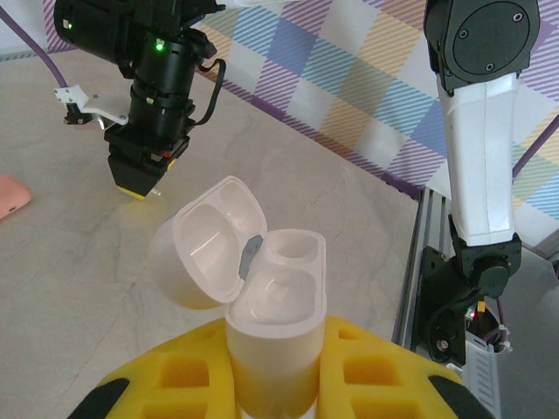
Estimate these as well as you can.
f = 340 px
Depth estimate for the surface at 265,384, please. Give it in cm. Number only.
6.6

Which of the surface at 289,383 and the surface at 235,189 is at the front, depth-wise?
surface at 289,383

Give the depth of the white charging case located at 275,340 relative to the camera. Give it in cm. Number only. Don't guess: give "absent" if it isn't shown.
6.1

